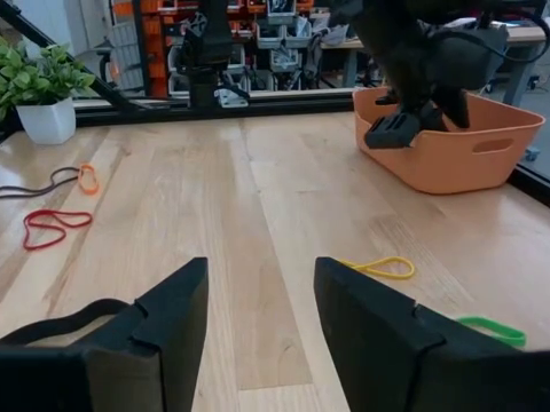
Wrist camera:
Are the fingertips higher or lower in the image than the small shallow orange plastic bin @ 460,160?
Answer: lower
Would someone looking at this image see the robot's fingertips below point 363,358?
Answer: no
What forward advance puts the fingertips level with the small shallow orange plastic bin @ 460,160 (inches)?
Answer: 11.2 inches
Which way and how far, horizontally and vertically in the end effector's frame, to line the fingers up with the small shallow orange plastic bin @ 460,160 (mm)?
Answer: 236 millimeters right and 34 millimeters down
